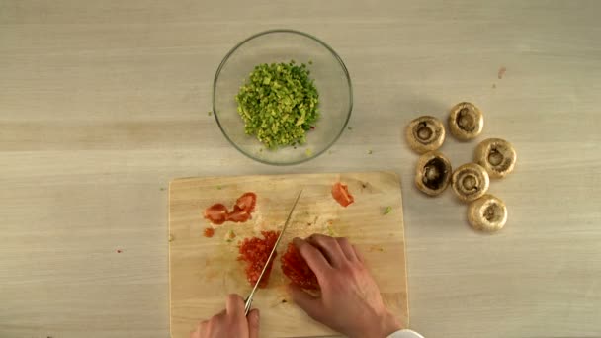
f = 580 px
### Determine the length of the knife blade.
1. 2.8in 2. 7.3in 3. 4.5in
2. 7.3in

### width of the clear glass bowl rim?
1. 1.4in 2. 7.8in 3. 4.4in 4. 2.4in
2. 7.8in

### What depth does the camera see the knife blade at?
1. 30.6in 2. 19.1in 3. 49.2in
1. 30.6in

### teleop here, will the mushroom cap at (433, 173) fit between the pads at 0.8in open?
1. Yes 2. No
2. No

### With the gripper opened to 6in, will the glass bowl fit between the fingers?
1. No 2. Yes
1. No

